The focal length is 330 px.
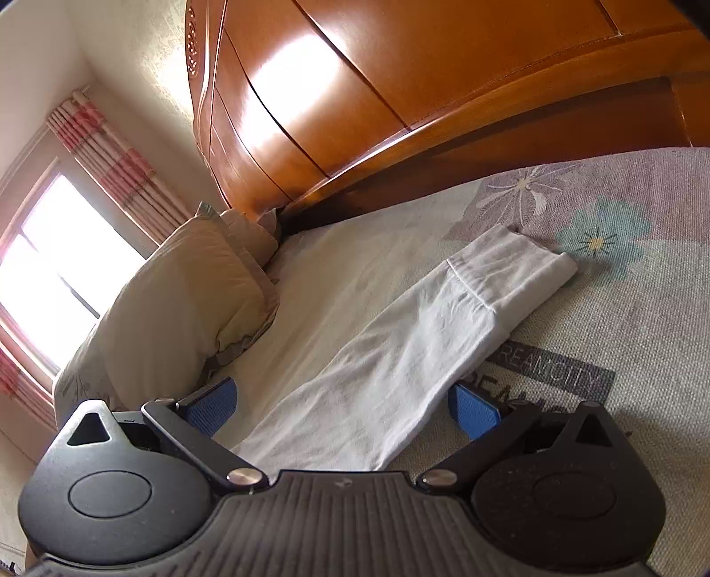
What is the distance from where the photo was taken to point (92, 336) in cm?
55.0

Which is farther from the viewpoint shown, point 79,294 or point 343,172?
point 79,294

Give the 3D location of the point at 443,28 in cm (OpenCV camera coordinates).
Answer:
(7.9, -21.9, 18.4)

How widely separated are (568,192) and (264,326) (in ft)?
1.408

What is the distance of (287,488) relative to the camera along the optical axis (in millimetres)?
53

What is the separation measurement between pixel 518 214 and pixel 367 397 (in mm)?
163

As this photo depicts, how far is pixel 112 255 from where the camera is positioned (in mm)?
2184

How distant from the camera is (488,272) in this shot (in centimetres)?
17.8

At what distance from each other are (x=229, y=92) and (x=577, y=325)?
2.585ft

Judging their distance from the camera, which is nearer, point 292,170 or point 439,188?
point 439,188

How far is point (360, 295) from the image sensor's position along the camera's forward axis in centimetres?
31.3

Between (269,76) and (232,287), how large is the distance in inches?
13.97

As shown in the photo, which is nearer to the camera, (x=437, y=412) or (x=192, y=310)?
(x=437, y=412)

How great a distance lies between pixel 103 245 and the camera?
7.029ft

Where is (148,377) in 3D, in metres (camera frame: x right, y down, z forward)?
(-0.337, 0.126, 0.492)

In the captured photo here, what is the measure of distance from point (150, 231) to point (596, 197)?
252.7cm

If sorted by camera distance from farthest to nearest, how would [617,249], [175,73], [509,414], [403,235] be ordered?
1. [175,73]
2. [403,235]
3. [617,249]
4. [509,414]

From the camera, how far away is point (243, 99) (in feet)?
1.875

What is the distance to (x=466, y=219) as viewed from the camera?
0.256 m

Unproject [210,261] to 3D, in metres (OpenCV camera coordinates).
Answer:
(-0.236, -0.077, 0.553)

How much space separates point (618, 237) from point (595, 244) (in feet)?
0.046

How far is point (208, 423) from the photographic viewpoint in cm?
10.1

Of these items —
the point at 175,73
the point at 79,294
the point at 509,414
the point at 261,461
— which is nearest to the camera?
the point at 509,414
